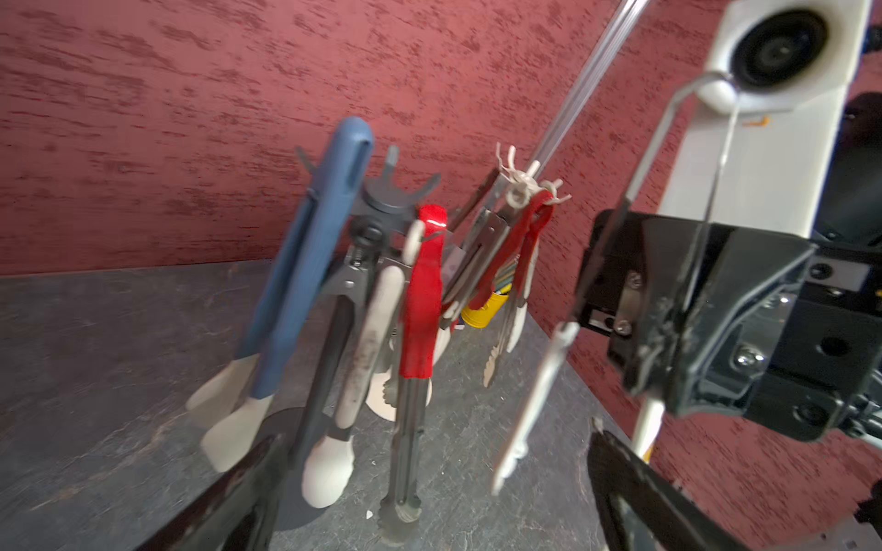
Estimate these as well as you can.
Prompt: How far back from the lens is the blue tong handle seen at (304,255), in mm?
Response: 158 millimeters

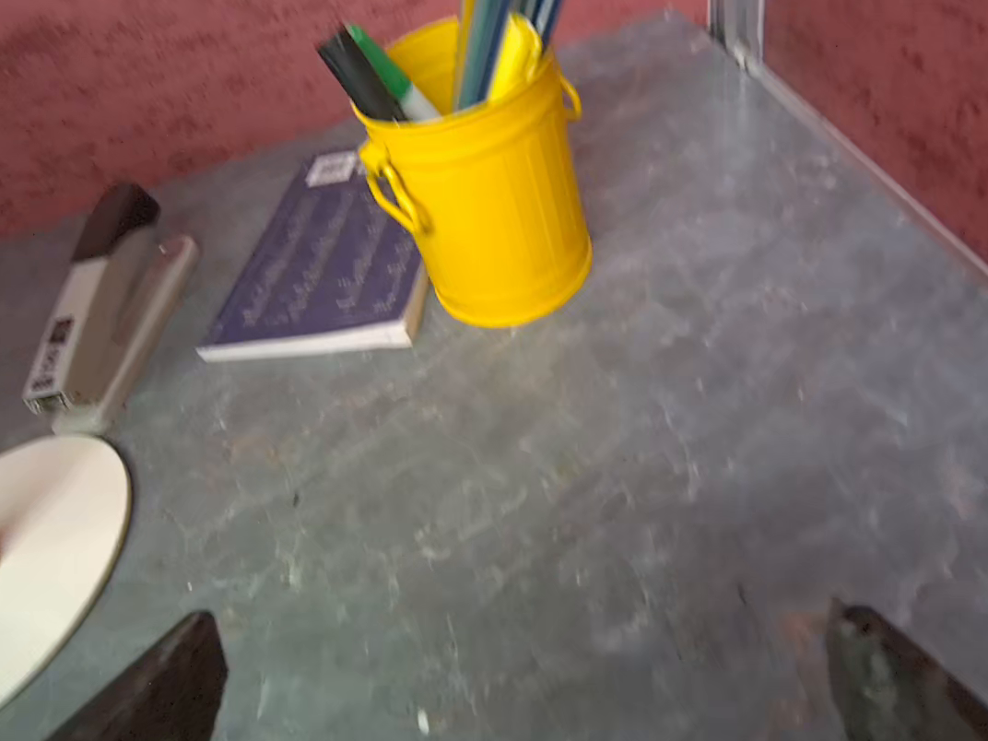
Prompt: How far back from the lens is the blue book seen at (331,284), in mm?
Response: 370 millimeters

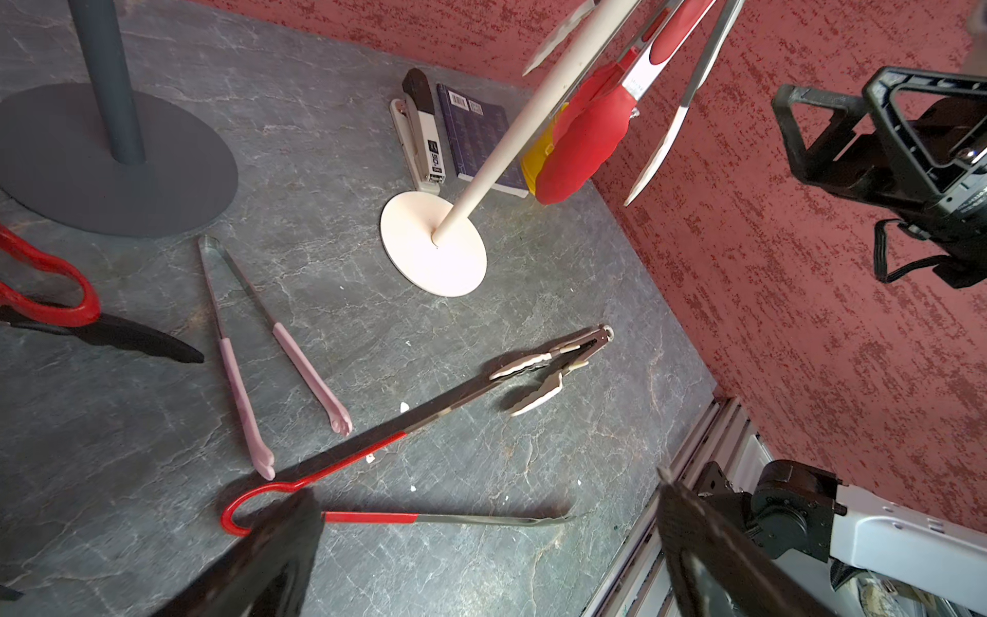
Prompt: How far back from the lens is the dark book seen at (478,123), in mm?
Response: 583 millimeters

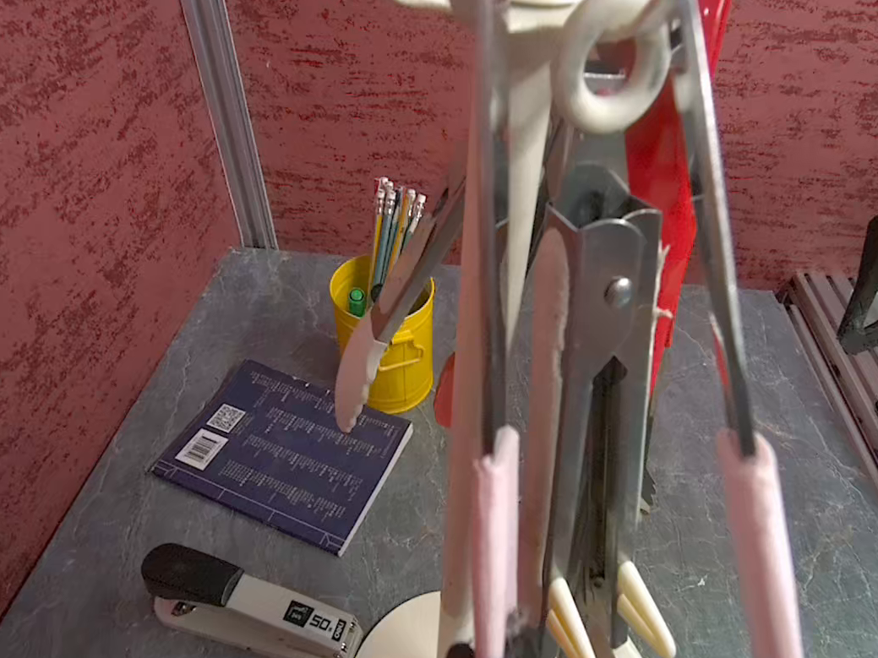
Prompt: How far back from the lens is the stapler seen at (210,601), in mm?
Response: 374 millimeters

